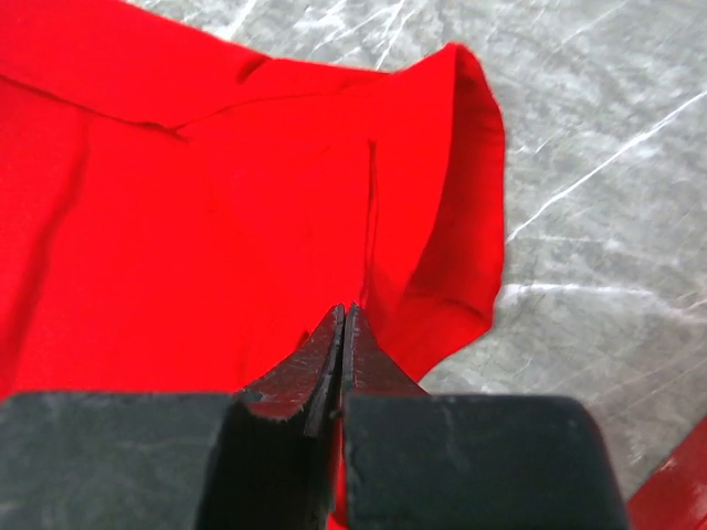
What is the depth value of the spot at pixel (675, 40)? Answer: 0.262 metres
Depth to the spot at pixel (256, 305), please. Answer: 0.288 metres
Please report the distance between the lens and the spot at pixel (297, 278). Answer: 0.272 metres
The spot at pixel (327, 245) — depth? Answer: 0.260 metres
